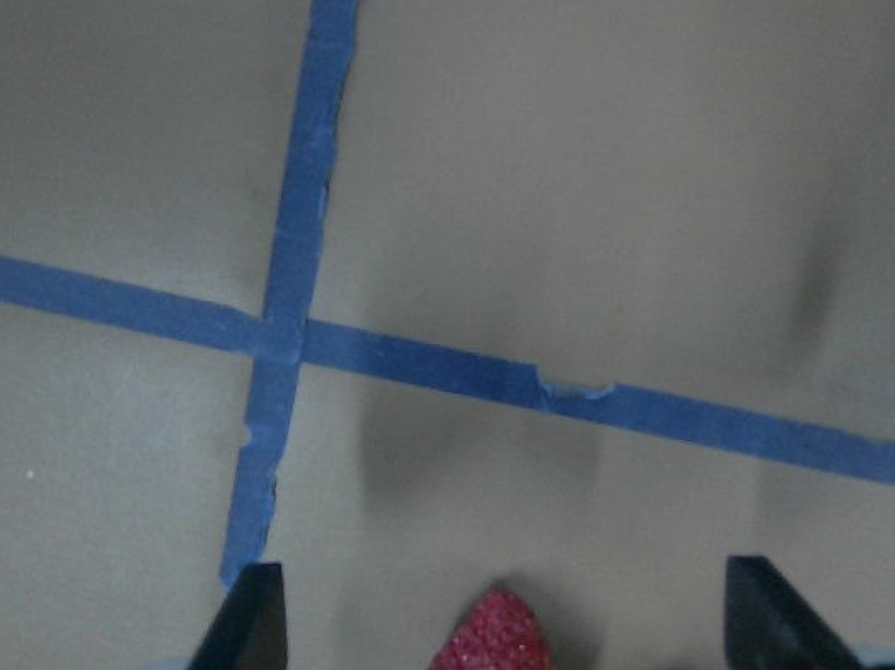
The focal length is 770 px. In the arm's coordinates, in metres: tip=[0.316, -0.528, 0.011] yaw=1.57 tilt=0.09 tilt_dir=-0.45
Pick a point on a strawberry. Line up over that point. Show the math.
Strawberry: pixel (497, 657)
Going straight down, the gripper lands at: (499, 548)
Error right in the image ≈ -0.001 m
Error up in the image ≈ -0.015 m
Image right, in the arm's axes = (cos(yaw), sin(yaw)) = (cos(1.57), sin(1.57)) = (0.001, 1.000)
Image up, in the arm's axes = (-sin(yaw), cos(yaw)) = (-1.000, 0.001)
Move = error right · image right + error up · image up = -0.001 · (0.001, 1.000) + (-0.015) · (-1.000, 0.001) = (0.015, -0.001) m
Goal = tip + move = (0.316, -0.528) + (0.015, -0.001) = (0.331, -0.529) m
Distance to move = √(0.015² + (-0.001)²) = 0.015 m
Lined up before the move (within 0.02 m)? 0.015 < 0.02, so yes
